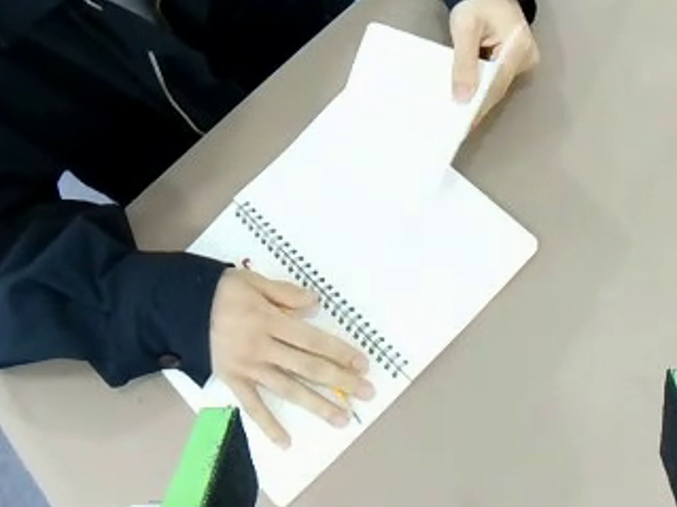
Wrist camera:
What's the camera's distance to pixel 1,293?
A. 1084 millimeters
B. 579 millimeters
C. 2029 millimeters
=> B
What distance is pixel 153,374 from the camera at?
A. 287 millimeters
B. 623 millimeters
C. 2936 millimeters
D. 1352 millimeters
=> B
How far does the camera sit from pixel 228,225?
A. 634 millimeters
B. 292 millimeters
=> A
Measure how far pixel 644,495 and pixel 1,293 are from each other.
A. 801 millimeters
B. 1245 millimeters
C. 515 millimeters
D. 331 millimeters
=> C
